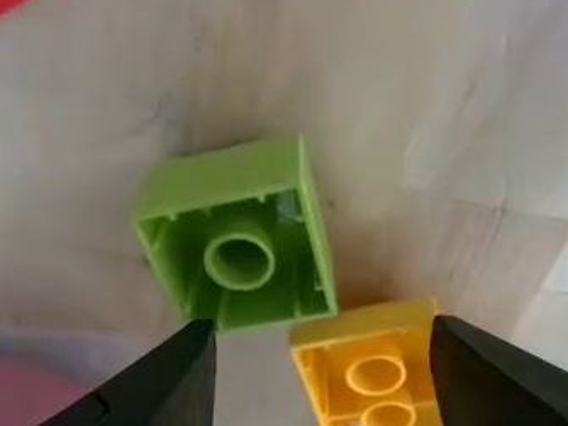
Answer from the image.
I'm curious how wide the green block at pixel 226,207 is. 3.4 cm wide.
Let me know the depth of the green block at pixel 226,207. Roughly 10.8 cm.
